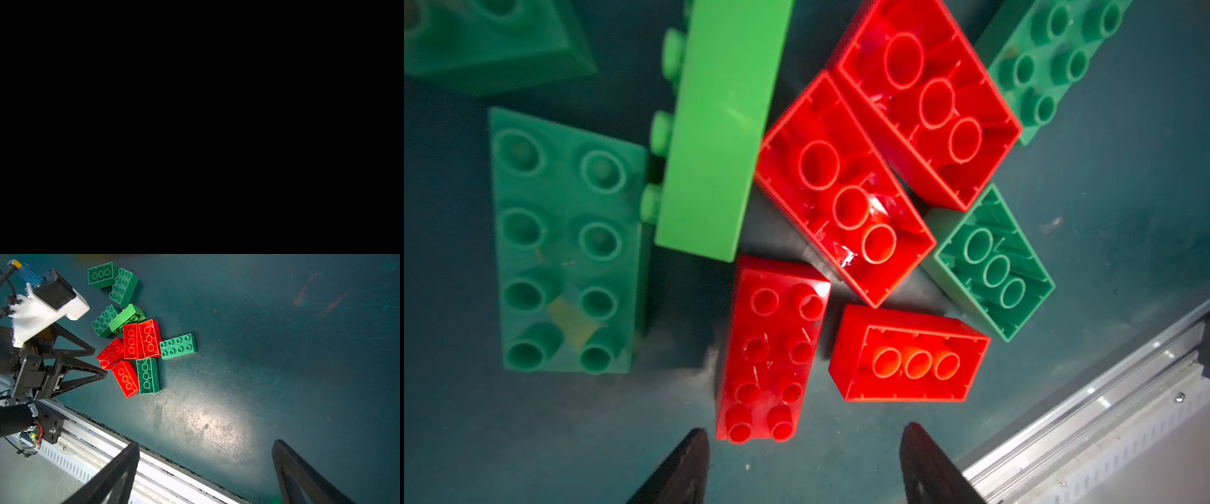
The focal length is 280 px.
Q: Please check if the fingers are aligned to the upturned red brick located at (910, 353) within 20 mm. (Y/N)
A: N
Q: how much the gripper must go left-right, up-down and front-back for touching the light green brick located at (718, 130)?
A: 19 mm to the left; 85 mm up; 11 mm forward
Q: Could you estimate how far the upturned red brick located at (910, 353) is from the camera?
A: 116 mm
